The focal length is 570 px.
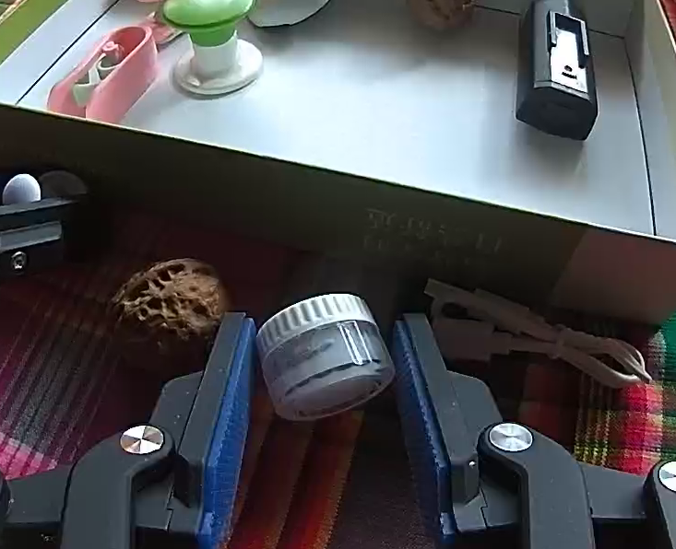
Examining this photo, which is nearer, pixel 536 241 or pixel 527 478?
pixel 527 478

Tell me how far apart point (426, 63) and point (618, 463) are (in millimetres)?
154

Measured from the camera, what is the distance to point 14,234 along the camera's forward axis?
121 mm

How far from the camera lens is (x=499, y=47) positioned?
0.679ft

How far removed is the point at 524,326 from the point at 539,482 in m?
0.061

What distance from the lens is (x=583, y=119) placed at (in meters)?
0.169

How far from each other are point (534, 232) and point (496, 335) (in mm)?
26

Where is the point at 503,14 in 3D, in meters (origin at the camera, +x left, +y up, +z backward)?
(-0.073, 0.110, -0.219)

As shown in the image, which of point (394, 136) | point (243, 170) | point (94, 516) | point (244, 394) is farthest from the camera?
point (394, 136)

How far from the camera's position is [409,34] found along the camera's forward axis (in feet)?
0.695

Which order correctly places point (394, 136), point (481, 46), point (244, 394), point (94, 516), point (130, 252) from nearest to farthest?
point (94, 516), point (244, 394), point (130, 252), point (394, 136), point (481, 46)

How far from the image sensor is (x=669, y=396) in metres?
0.130

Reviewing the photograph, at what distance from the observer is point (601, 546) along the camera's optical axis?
7.1 cm

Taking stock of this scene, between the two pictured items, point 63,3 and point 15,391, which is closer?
point 15,391

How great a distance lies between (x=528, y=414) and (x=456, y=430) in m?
0.055

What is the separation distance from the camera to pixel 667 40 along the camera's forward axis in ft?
0.532

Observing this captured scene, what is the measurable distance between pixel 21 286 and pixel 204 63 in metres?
0.101

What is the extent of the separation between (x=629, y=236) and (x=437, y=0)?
12.6cm

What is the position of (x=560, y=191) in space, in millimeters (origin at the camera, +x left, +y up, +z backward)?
(-70, 24, -167)

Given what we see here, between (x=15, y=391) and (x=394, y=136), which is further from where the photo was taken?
(x=394, y=136)

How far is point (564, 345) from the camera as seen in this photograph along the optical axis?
128 millimetres

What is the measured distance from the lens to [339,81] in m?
0.196

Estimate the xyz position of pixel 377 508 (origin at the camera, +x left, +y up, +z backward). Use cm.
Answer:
(-0.9, -5.3, -12.0)
